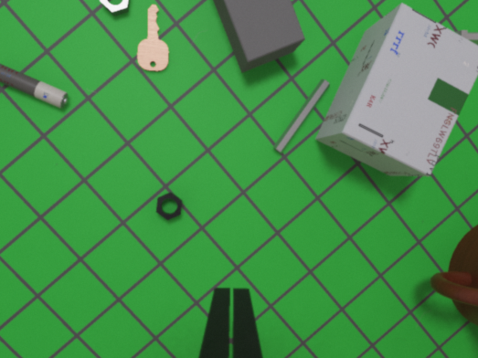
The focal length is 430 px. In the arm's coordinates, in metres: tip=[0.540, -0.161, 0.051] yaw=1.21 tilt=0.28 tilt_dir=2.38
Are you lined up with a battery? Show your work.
Battery: pixel (28, 85)
Going straight down, the gripper lands at: (210, 239)
Error right in the picture ~ -0.111 m
Error up in the picture ~ 0.097 m
Picture right, in the arm's axes = (cos(yaw), sin(yaw)) = (cos(1.21), sin(1.21)) = (0.353, 0.936)
Picture up, in the arm's axes = (-sin(yaw), cos(yaw)) = (-0.936, 0.353)
Move = error right * picture right + error up * picture up = -0.111 * (0.353, 0.936) + 0.097 * (-0.936, 0.353) = (-0.130, -0.070) m
Goal = tip + move = (0.540, -0.161) + (-0.130, -0.070) = (0.410, -0.231) m
Length of the move = sqrt((-0.130)**2 + (-0.070)**2) = 0.148 m
Lined up (within 0.02 m)? 0.148 >= 0.02, so no
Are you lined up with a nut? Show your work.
Nut: pixel (163, 212)
Going straight down, the gripper lands at: (210, 239)
Error right in the picture ~ -0.032 m
Error up in the picture ~ 0.020 m
Picture right, in the arm's axes = (cos(yaw), sin(yaw)) = (cos(1.21), sin(1.21)) = (0.353, 0.936)
Picture up, in the arm's axes = (-sin(yaw), cos(yaw)) = (-0.936, 0.353)
Move = error right * picture right + error up * picture up = -0.032 * (0.353, 0.936) + 0.020 * (-0.936, 0.353) = (-0.030, -0.023) m
Goal = tip + move = (0.540, -0.161) + (-0.030, -0.023) = (0.510, -0.184) m
Length of the move = sqrt((-0.030)**2 + (-0.023)**2) = 0.038 m
Lined up (within 0.02 m)? 0.038 >= 0.02, so no
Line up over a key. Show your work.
Key: pixel (153, 46)
Going straight down, the gripper lands at: (210, 239)
Error right in the picture ~ -0.038 m
Error up in the picture ~ 0.126 m
Picture right, in the arm's axes = (cos(yaw), sin(yaw)) = (cos(1.21), sin(1.21)) = (0.353, 0.936)
Picture up, in the arm's axes = (-sin(yaw), cos(yaw)) = (-0.936, 0.353)
Move = error right * picture right + error up * picture up = -0.038 * (0.353, 0.936) + 0.126 * (-0.936, 0.353) = (-0.131, 0.009) m
Goal = tip + move = (0.540, -0.161) + (-0.131, 0.009) = (0.409, -0.152) m
Length of the move = sqrt((-0.131)**2 + 0.009**2) = 0.131 m
Already lined up (within 0.02 m)? 0.131 >= 0.02, so no
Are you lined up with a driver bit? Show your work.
Driver bit: pixel (302, 116)
Going straight down, the gripper lands at: (210, 239)
Error right in the picture ~ 0.059 m
Error up in the picture ~ 0.083 m
Picture right, in the arm's axes = (cos(yaw), sin(yaw)) = (cos(1.21), sin(1.21)) = (0.353, 0.936)
Picture up, in the arm's axes = (-sin(yaw), cos(yaw)) = (-0.936, 0.353)
Move = error right * picture right + error up * picture up = 0.059 * (0.353, 0.936) + 0.083 * (-0.936, 0.353) = (-0.057, 0.085) m
Goal = tip + move = (0.540, -0.161) + (-0.057, 0.085) = (0.483, -0.076) m
Length of the move = sqrt((-0.057)**2 + 0.085**2) = 0.102 m
Lined up (within 0.02 m)? 0.102 >= 0.02, so no
